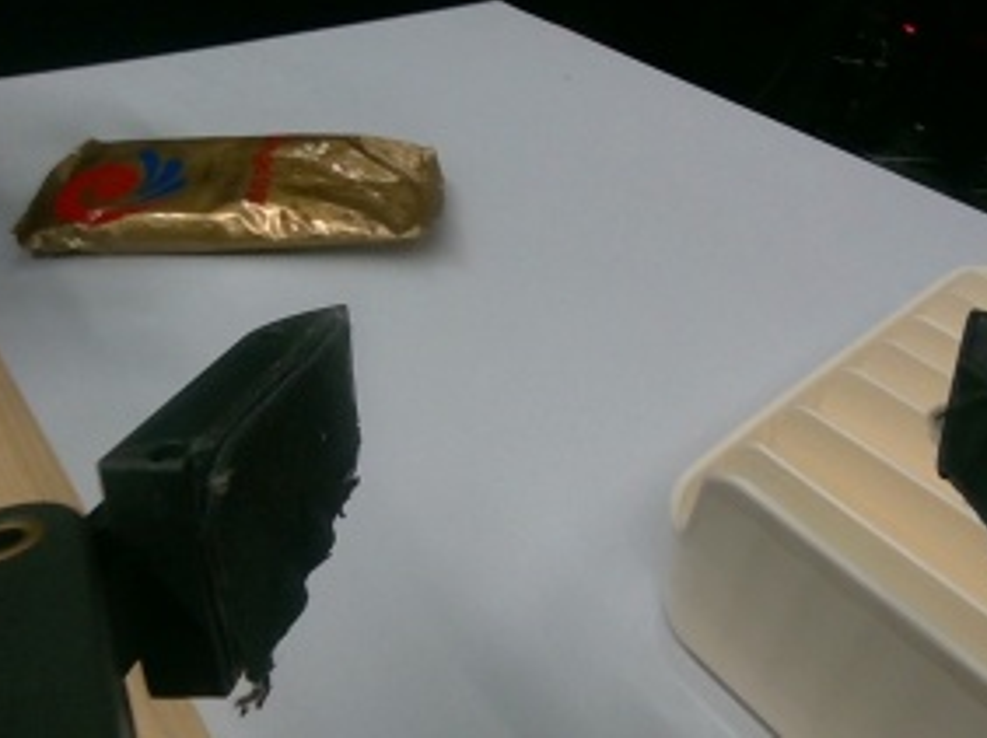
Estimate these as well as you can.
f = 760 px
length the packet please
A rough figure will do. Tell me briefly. Around 197 mm long.
